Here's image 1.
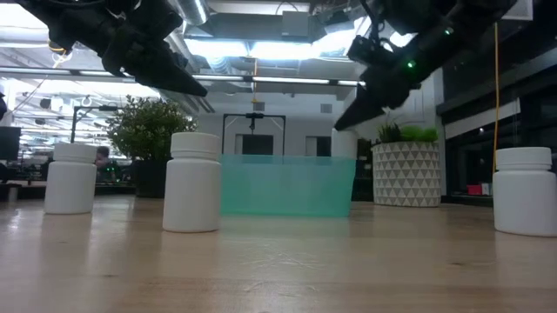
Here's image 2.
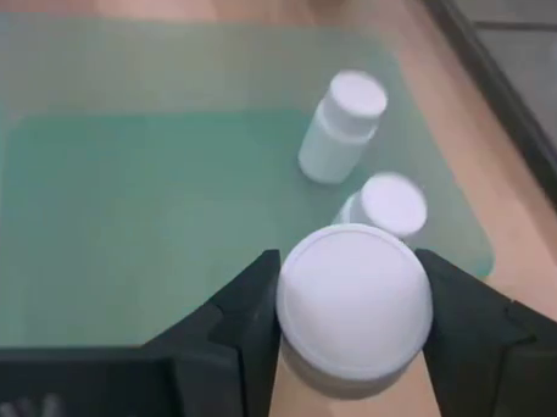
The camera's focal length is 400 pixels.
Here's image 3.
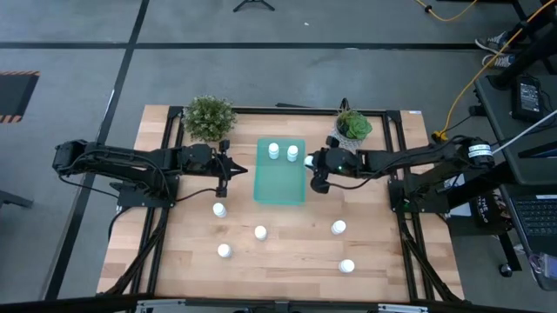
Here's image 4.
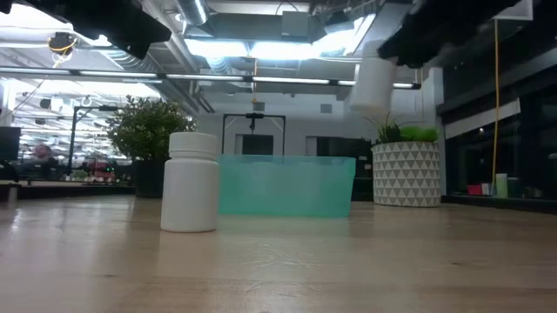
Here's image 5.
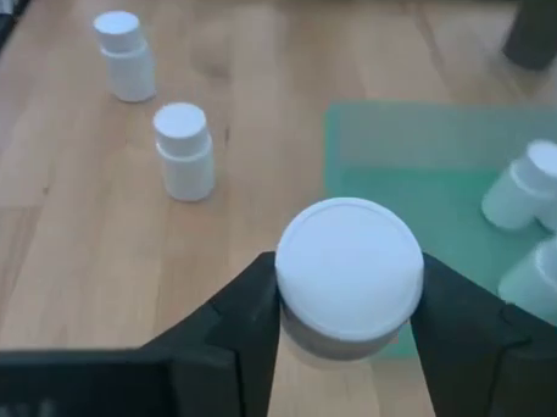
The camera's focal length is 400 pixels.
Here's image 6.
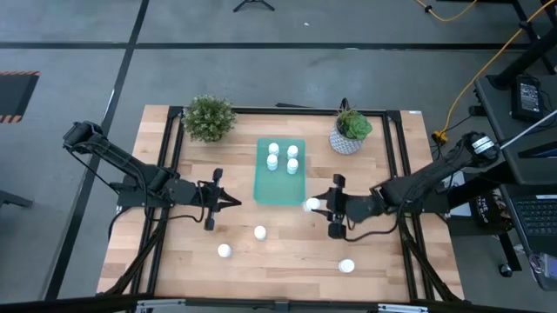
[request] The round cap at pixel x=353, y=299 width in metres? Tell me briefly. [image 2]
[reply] My estimate is 0.033 m.
